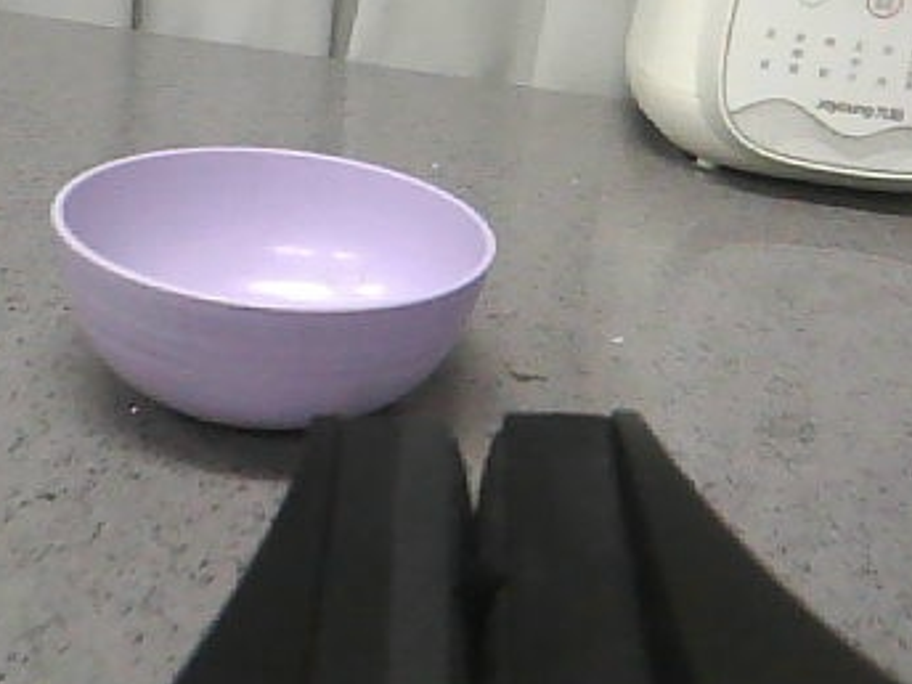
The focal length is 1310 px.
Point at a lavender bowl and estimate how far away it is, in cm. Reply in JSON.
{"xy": [353, 271], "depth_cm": 45.7}
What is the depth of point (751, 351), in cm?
50.4
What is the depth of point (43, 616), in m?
0.305
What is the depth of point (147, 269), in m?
0.434
